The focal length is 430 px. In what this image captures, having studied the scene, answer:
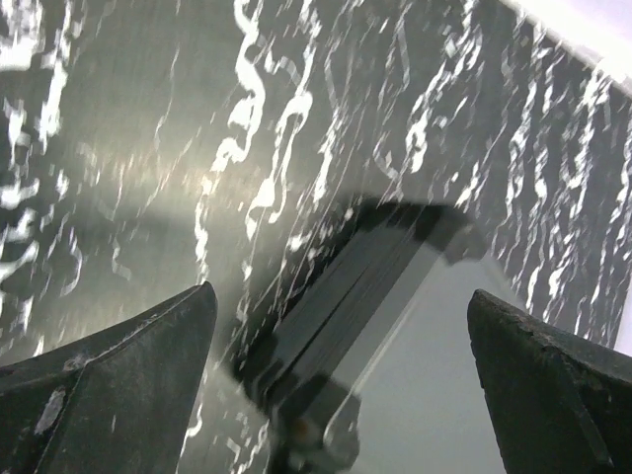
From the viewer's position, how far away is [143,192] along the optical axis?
0.959 feet

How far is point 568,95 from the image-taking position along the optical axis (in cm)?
51.5

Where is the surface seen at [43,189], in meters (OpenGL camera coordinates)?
(-0.162, 0.029, -0.265)

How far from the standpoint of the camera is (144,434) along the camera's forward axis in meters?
0.099

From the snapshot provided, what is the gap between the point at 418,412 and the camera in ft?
1.027

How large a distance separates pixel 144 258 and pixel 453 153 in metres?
0.306

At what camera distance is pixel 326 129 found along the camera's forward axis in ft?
1.160

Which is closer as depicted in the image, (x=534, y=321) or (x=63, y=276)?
(x=534, y=321)

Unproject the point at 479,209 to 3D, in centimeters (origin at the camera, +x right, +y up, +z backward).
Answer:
(18.2, 3.0, -46.3)

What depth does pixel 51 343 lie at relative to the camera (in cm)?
27.9

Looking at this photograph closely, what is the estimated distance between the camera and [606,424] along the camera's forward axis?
0.214 feet

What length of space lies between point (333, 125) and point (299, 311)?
0.509 ft

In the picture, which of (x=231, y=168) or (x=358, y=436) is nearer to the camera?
(x=358, y=436)

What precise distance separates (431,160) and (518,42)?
0.597 feet

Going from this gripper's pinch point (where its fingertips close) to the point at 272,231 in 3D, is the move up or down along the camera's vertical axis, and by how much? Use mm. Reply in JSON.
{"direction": "up", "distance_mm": 23}

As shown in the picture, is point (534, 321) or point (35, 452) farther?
point (534, 321)

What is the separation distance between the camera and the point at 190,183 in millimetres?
307

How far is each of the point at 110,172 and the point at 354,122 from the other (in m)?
0.193

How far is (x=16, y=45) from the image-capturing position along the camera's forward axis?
249mm

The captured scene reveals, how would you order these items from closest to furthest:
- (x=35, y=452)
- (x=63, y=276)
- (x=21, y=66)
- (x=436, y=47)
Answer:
1. (x=35, y=452)
2. (x=21, y=66)
3. (x=63, y=276)
4. (x=436, y=47)

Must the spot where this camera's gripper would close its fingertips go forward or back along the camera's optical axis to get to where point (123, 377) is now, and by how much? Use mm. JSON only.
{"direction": "back", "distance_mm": 58}

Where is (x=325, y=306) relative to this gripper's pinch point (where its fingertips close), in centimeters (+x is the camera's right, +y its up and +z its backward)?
(0.0, -3.4, -17.5)

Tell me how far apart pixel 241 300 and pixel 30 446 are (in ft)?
0.900

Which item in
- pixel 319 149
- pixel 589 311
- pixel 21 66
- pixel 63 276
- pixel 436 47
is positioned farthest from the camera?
pixel 589 311

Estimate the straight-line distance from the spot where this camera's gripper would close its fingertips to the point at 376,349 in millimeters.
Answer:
150

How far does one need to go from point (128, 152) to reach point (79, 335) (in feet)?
0.405

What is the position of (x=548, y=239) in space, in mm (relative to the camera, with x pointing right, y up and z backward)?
(306, -3, -539)
